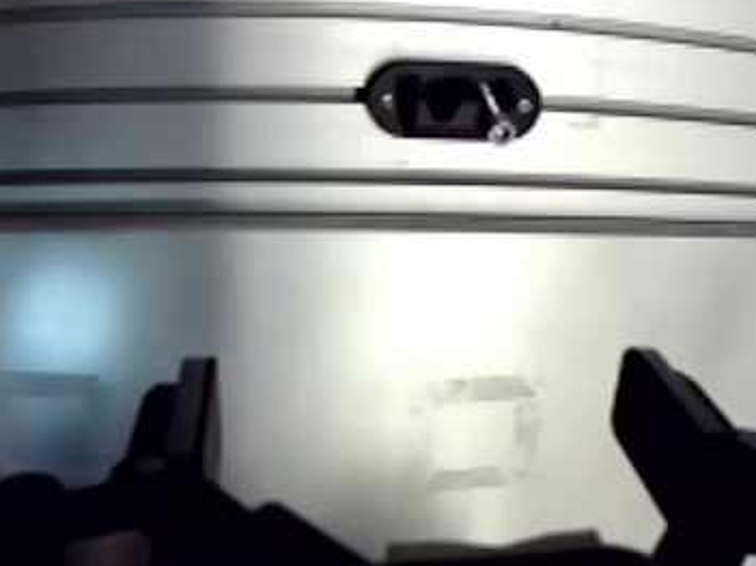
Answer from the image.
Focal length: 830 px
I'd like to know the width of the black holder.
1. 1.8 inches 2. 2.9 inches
1. 1.8 inches
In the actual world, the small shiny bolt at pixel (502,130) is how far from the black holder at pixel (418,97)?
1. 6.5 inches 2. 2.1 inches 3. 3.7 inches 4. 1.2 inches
2. 2.1 inches
